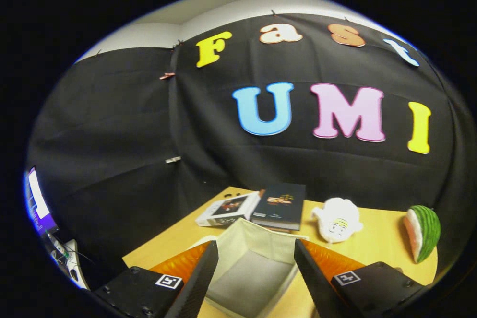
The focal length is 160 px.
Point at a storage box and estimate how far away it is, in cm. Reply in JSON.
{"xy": [252, 273], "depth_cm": 37.3}
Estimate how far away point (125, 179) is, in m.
0.678
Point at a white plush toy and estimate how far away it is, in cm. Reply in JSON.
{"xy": [338, 219], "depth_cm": 44.4}
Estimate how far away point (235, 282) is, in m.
0.346
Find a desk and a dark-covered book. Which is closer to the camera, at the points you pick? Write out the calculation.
Desk: pixel (377, 244), depth ≈ 38.9 cm
Dark-covered book: pixel (281, 205), depth ≈ 52.9 cm
Comparison: 38.9 < 52.9
Closer to the camera: desk
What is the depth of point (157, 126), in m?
0.835
